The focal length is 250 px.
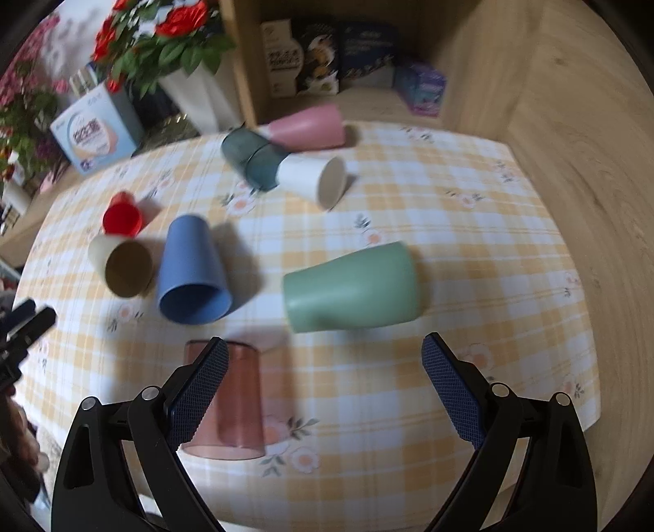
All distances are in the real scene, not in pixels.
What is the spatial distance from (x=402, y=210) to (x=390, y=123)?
0.240 m

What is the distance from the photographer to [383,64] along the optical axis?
49.9 centimetres

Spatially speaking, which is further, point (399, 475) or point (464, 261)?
point (464, 261)

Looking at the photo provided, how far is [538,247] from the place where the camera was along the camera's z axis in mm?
277

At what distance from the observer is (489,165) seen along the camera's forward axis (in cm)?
36.2

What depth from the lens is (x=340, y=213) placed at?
30.2cm

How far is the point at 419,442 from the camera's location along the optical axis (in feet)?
0.588

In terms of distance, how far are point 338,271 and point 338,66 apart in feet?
1.866

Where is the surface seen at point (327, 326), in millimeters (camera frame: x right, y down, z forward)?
(4, 44, 202)

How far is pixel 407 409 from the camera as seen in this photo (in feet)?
0.642

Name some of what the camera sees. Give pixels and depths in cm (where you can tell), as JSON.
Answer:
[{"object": "dark teal cup", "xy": [251, 158], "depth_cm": 28.4}, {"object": "green cup", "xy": [352, 287], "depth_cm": 18.8}, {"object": "pink cup", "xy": [311, 127], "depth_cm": 32.2}, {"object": "blue cup", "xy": [190, 270], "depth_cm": 19.2}, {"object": "brown translucent cup", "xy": [229, 405]}, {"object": "wooden shelf", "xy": [368, 102], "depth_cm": 50.9}]

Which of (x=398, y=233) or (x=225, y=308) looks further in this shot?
(x=398, y=233)

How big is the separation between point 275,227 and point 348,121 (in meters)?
0.280

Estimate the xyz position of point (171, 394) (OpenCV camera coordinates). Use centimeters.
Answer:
(-5.0, 4.1, 6.6)

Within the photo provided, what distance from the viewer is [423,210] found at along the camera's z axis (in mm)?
304

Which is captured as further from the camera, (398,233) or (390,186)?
(390,186)

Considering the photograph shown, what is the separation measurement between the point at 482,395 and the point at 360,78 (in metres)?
0.751

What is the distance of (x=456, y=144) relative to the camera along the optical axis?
388 millimetres
